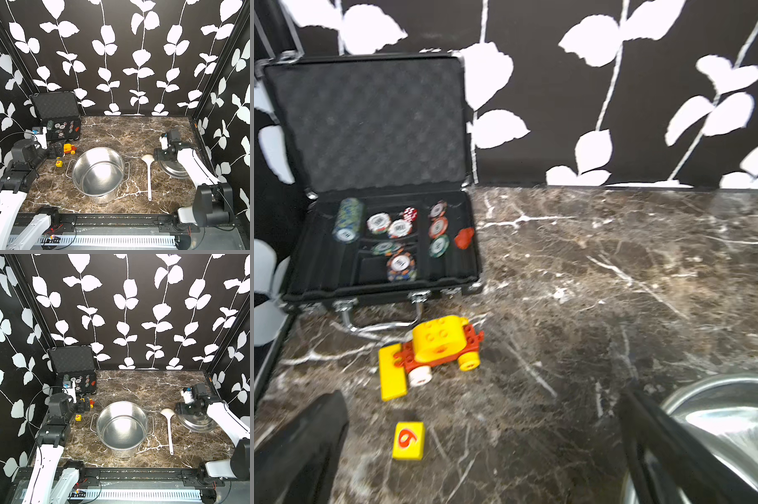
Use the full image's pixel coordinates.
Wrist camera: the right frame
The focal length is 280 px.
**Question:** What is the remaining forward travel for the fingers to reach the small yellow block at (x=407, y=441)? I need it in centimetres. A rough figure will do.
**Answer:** 12 cm

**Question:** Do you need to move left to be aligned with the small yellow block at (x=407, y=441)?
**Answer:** yes

